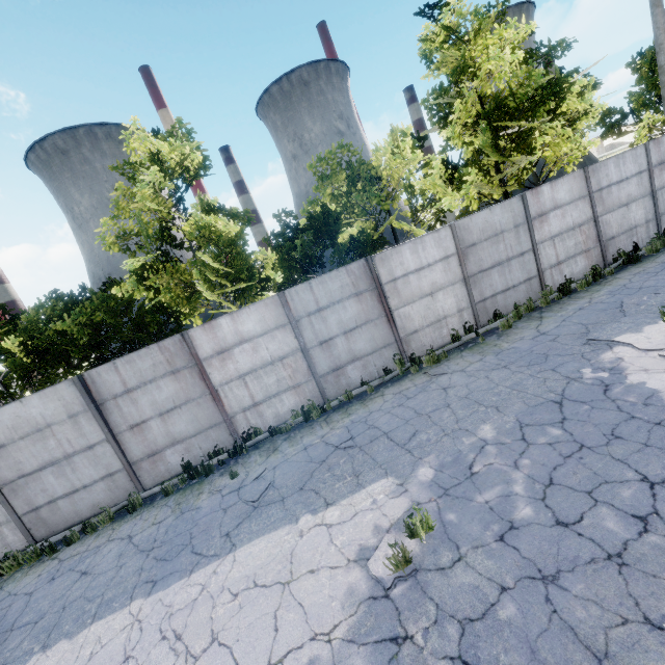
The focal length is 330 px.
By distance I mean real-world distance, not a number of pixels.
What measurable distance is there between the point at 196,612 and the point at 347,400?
6.08 m

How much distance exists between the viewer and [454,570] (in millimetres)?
4129

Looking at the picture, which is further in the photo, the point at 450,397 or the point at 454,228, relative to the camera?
the point at 454,228

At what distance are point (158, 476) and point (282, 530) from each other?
545 cm

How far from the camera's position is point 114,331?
457 inches

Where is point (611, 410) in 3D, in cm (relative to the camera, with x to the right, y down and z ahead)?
(474, 133, 564)

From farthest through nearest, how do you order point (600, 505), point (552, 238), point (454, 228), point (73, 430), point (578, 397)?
1. point (552, 238)
2. point (454, 228)
3. point (73, 430)
4. point (578, 397)
5. point (600, 505)

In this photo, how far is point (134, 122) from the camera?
11.0 m

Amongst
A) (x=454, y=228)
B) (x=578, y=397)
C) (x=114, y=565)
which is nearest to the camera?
(x=578, y=397)

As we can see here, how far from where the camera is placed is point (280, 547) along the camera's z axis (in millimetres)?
5590

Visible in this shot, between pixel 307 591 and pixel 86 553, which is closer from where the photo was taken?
pixel 307 591

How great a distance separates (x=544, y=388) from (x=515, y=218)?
676 cm

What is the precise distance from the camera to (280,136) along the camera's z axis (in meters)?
79.4

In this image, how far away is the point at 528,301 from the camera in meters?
11.2

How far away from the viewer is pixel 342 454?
748 centimetres

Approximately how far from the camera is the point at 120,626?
5.30 meters

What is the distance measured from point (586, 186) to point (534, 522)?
494 inches

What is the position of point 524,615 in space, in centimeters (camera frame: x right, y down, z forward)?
(198, 293, 344)

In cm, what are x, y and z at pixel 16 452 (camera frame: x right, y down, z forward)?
(-817, 310, 859)

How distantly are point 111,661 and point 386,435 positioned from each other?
569 centimetres

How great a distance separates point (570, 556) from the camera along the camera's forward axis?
3.79 metres

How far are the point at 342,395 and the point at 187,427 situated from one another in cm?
466

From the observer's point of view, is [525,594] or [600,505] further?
[600,505]
